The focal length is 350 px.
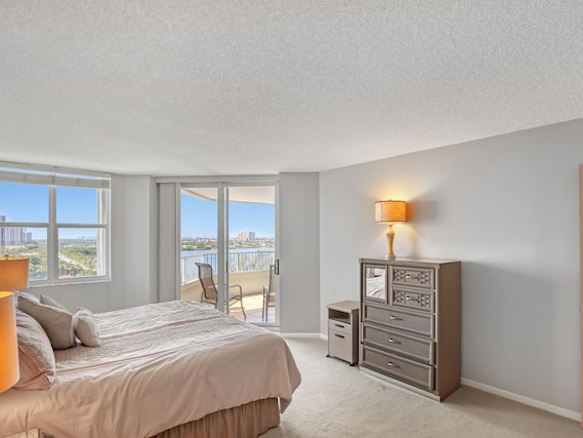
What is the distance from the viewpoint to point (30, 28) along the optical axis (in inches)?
63.5

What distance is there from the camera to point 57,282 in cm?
513

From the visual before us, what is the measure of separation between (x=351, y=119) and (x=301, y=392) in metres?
2.62

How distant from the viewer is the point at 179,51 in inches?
71.9

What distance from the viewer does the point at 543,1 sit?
1.40m

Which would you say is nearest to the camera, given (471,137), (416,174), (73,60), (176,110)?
(73,60)

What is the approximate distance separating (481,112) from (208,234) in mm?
4315

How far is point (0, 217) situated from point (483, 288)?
597 centimetres

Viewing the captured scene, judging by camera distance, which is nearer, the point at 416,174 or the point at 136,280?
the point at 416,174

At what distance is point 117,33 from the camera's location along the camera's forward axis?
65.0 inches

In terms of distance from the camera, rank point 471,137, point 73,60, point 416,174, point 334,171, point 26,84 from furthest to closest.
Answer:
point 334,171
point 416,174
point 471,137
point 26,84
point 73,60

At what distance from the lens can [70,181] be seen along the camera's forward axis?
5217mm

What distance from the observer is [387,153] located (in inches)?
161

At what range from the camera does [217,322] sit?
331cm

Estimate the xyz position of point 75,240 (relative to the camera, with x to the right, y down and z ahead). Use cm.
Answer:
(-327, 33, 535)

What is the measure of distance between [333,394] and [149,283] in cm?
356

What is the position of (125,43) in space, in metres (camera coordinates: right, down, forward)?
(-0.82, -0.87, 1.74)

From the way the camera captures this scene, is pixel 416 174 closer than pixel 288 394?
No

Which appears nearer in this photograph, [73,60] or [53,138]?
[73,60]

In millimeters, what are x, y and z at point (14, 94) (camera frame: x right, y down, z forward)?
(-1895, -850, 2428)

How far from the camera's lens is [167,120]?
295cm

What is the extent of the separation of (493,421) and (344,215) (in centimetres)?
282

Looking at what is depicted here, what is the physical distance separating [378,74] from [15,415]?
9.05ft
